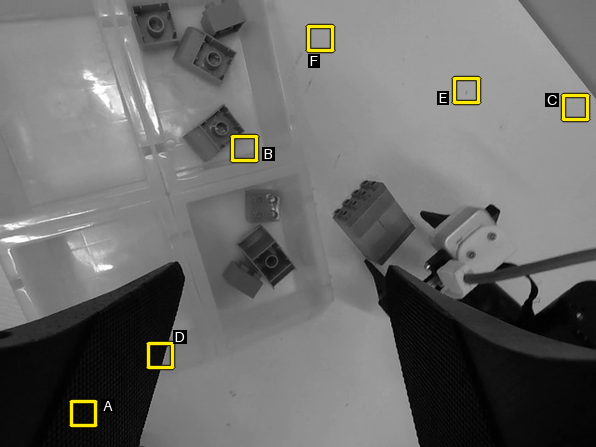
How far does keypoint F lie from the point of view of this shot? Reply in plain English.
The z-distance from the camera to keypoint F is 39 cm.
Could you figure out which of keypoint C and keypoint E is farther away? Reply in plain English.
In this photo, of keypoint C and keypoint E, the more distant one is keypoint C.
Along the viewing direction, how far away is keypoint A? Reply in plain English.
The z-distance from the camera to keypoint A is 8 cm.
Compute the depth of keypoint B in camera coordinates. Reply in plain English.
The distance between the lens and keypoint B is 38 cm.
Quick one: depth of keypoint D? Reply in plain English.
From the viewpoint of this photo, keypoint D is 13 cm away.
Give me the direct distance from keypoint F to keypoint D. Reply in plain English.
Between keypoint F and keypoint D, the distance is 37 cm.
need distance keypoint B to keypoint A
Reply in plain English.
The actual distance between keypoint B and keypoint A is close to 32 cm.
